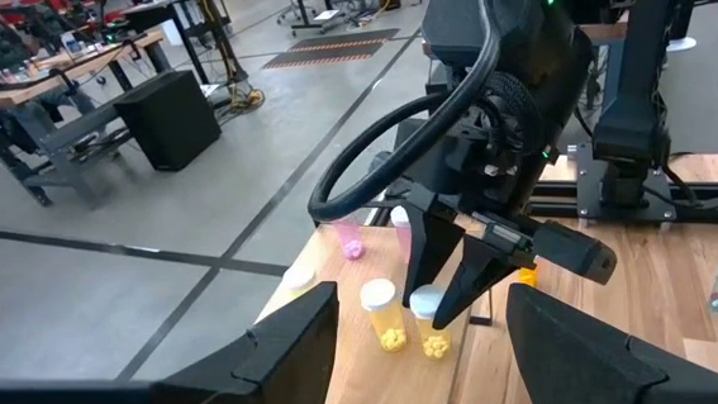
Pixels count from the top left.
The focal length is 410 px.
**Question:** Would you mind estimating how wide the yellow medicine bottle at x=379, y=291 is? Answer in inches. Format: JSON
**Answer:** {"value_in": 0.9}

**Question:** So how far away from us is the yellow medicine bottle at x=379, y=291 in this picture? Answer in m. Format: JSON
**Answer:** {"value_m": 0.304}

